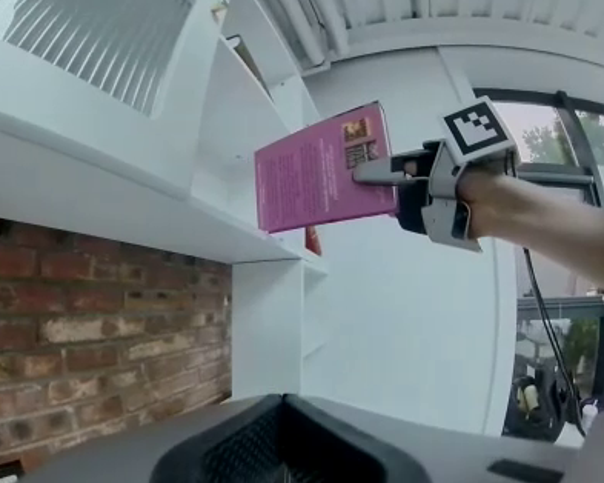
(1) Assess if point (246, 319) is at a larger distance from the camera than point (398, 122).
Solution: no
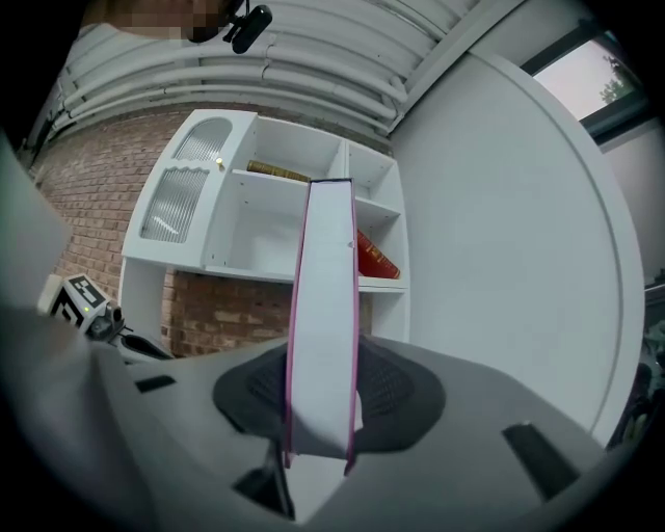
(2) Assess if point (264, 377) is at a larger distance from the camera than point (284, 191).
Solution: no
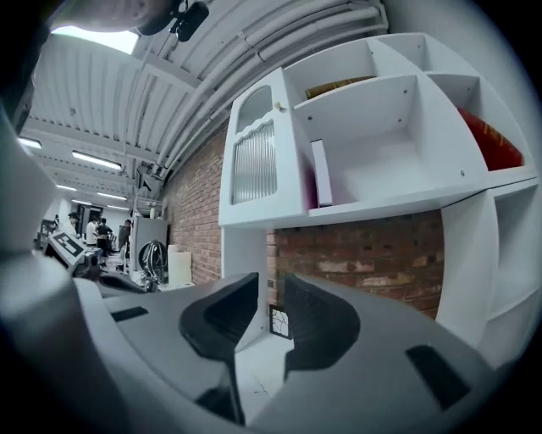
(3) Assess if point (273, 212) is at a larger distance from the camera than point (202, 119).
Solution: no
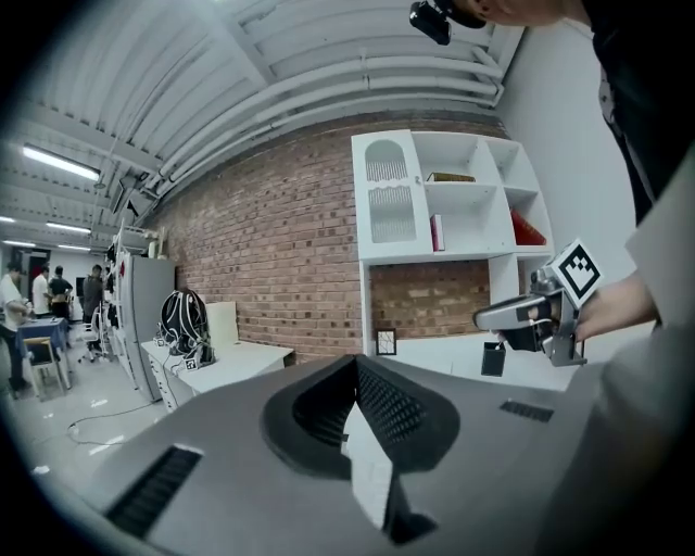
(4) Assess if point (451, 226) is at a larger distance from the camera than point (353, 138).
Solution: yes
